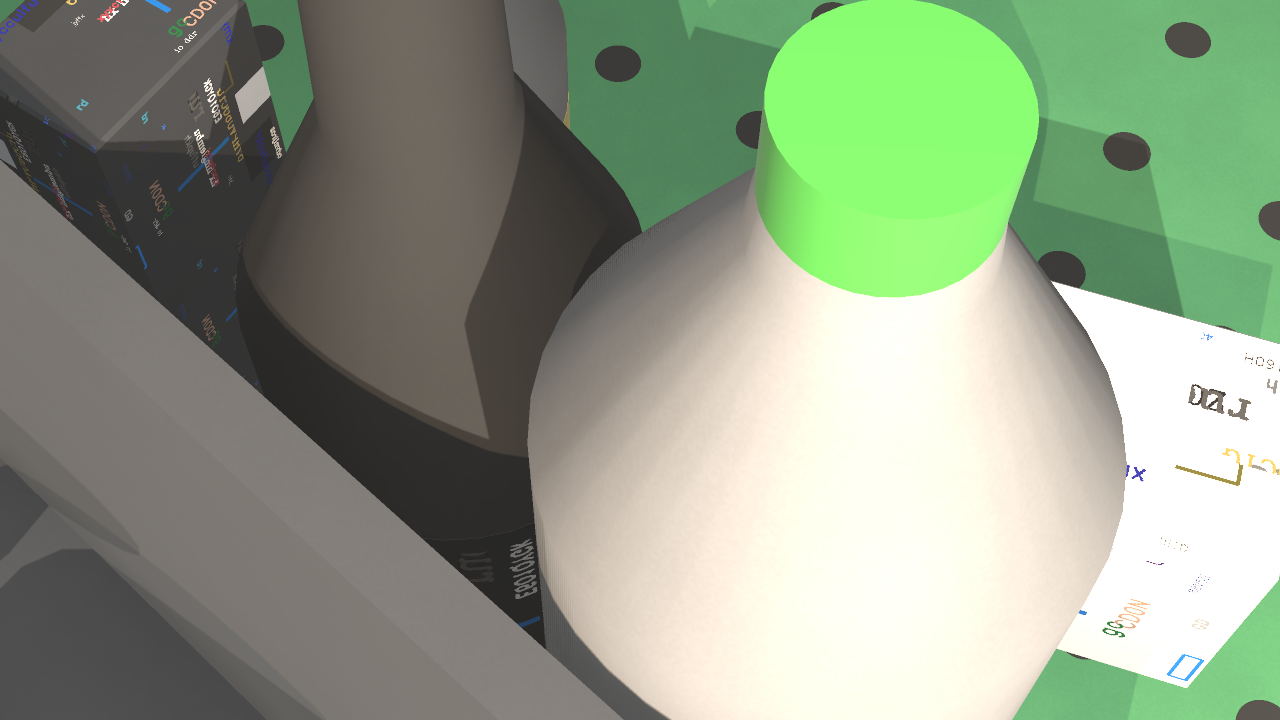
Q: How much distance separates the camera from the spot at (894, 400)? No need to be exact. Don't use digits.
A: Twenty-two centimetres
Q: Of the bottle at (831, 410) and the spot at (298, 145), which has the smaller depth?
A: The bottle at (831, 410)
Q: Am I right that the spot at (1213, 568) is closer to the camera than the spot at (920, 87), or not?
A: No
Q: what depth is the spot at (630, 361) at
No need to be exact. Don't use digits.
A: Twenty-four centimetres
Q: From the camera, how far is the spot at (1264, 570)? No need to be exact. Don't use digits.
A: Forty-two centimetres
